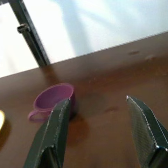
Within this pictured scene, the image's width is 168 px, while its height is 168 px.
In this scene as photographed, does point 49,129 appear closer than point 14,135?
Yes

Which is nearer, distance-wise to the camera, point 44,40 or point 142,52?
point 142,52

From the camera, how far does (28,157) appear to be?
65 millimetres

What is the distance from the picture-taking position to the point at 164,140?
0.215 feet

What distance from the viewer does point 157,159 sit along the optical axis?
6.6 centimetres

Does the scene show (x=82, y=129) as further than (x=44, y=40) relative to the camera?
No

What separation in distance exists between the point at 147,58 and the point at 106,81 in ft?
0.526

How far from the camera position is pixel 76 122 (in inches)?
12.28

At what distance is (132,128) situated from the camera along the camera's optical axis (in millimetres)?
96

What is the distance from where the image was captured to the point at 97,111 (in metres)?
0.321

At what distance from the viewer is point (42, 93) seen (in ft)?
1.138

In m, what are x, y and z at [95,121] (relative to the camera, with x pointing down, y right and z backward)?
(0.079, 0.024, -0.299)

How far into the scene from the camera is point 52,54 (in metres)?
0.814

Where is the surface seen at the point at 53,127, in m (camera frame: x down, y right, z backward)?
(0.023, -0.016, -0.074)

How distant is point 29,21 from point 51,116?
29.04 inches

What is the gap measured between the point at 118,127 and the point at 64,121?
20.7 centimetres

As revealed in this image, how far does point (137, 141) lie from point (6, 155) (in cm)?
30.2

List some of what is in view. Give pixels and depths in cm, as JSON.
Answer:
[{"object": "purple cup", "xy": [52, 99], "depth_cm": 35.4}]
